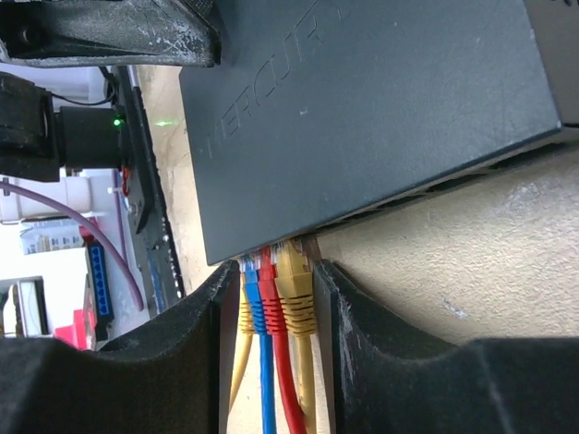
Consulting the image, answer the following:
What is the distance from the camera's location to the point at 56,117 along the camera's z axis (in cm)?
38.1

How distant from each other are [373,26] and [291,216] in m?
0.06

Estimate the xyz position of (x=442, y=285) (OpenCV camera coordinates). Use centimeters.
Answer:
(4.1, 1.8, 10.8)

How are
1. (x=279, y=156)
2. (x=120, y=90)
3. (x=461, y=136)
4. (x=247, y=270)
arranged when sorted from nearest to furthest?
(x=461, y=136)
(x=279, y=156)
(x=247, y=270)
(x=120, y=90)

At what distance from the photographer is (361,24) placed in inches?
3.42

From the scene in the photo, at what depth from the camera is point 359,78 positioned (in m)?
0.09

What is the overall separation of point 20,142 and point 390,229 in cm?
33.9

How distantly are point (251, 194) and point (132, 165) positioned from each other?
293mm

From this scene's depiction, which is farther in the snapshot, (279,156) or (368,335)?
(279,156)

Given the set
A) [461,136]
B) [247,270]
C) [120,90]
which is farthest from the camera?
[120,90]

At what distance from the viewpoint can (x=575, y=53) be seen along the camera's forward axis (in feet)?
0.21

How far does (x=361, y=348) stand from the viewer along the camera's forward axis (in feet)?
0.23

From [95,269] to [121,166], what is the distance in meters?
0.35

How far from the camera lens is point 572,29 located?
67mm

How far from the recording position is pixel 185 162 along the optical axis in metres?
0.29

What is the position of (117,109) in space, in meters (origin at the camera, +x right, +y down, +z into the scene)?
(-0.174, -0.109, 0.402)

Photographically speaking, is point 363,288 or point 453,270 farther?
point 363,288

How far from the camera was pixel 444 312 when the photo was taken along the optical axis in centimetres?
10.8

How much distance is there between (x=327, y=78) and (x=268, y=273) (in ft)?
0.26

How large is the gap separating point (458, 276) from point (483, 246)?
0.01m

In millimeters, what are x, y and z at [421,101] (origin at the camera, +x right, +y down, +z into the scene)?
(24, -21, 74)

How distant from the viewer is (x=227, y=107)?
0.15 metres

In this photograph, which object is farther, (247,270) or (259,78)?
(247,270)
